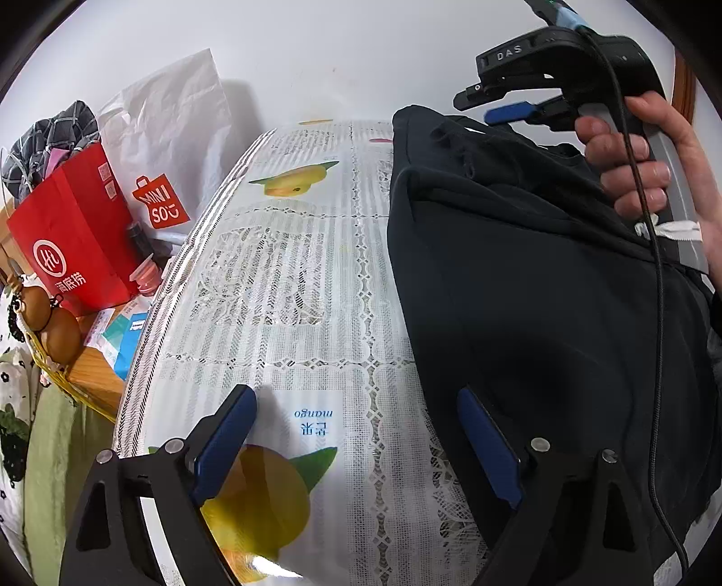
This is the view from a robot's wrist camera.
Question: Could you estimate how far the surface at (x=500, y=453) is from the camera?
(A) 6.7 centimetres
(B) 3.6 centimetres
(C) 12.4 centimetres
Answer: A

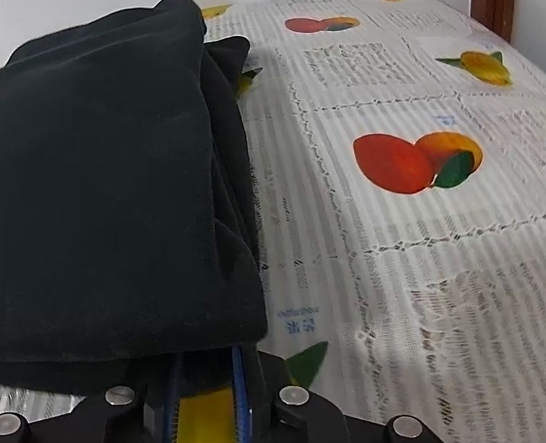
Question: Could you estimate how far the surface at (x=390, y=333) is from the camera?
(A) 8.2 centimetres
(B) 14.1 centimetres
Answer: B

